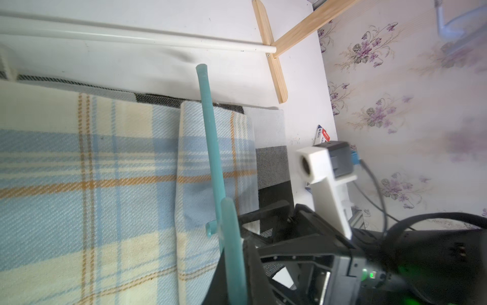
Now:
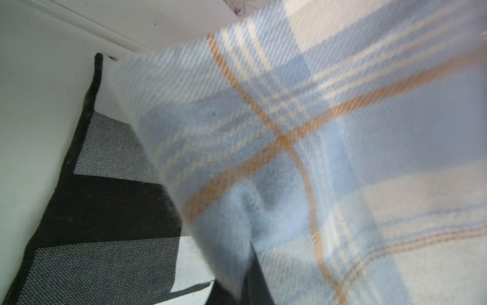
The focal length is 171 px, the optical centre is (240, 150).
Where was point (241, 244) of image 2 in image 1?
moved
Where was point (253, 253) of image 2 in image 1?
moved
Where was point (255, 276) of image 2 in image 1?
on the gripper
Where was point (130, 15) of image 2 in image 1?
out of view
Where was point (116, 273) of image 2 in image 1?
out of view
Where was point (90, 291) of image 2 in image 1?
out of view
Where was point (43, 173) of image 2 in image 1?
out of view
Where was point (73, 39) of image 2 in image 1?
out of view
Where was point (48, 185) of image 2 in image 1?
out of view
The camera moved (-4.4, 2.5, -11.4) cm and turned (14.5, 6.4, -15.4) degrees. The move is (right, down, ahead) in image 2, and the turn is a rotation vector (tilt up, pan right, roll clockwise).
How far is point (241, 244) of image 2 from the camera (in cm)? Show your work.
Match in image 1: it moved, so can't triangulate
Depth by eye ~ 8.2 cm
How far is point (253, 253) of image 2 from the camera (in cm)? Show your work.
Match in image 1: it moved, so can't triangulate
Depth by eye ~ 8.1 cm
